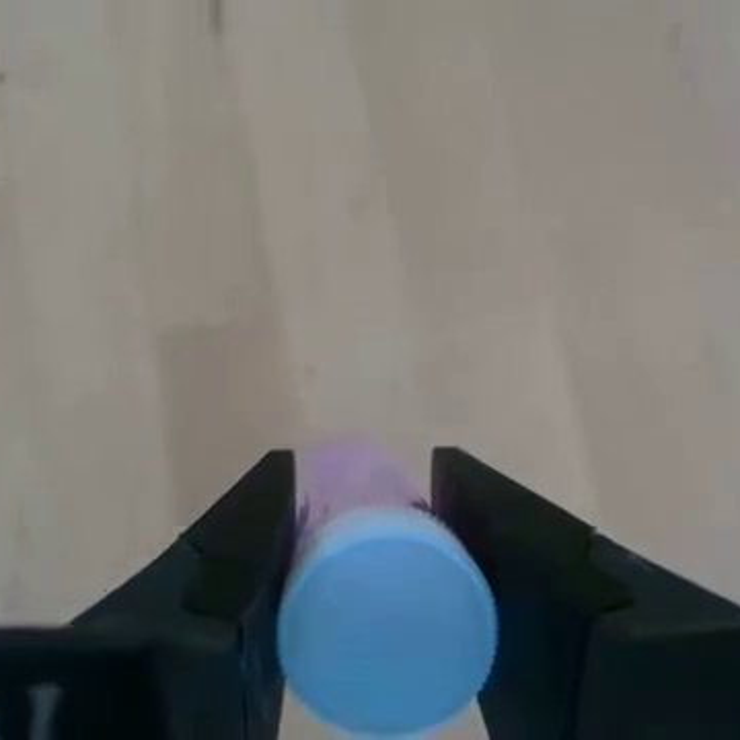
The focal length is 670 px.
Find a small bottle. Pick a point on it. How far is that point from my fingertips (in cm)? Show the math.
Where the fingertips would meet: at (366, 473), depth ≈ 10.9 cm
Small bottle: at (389, 607), depth ≈ 7.4 cm
Ahead = object depth - fingertip depth = 7.4 - 10.9 = -3.5 cm
Right of the fingertips ≈ -0.1 cm
Down from the fingertips ≈ 0.9 cm
Straight-line distance = sqrt(ahead^2 + right^2 + down^2) = sqrt((-3.5)^2 + (-0.1)^2 + 0.9^2) = 3.6 cm
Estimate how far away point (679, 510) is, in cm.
22.0
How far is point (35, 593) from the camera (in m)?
0.24
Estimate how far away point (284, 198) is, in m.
0.25
